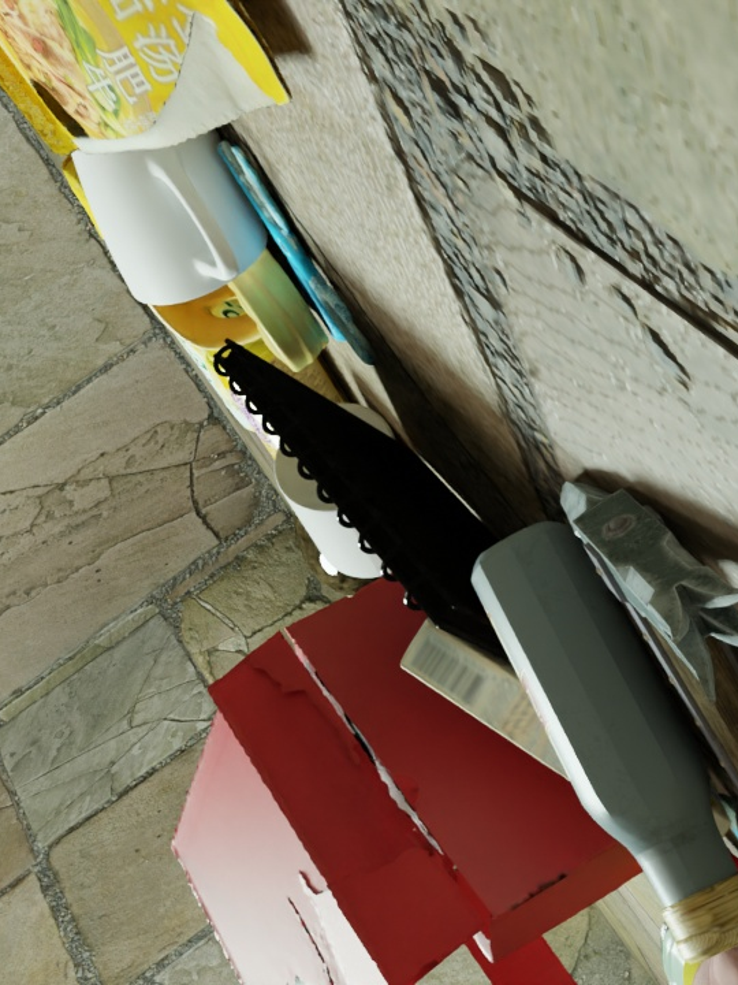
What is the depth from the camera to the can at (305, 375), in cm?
85.1
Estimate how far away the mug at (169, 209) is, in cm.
64.4
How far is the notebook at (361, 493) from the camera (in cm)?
62.3
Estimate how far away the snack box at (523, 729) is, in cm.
55.8
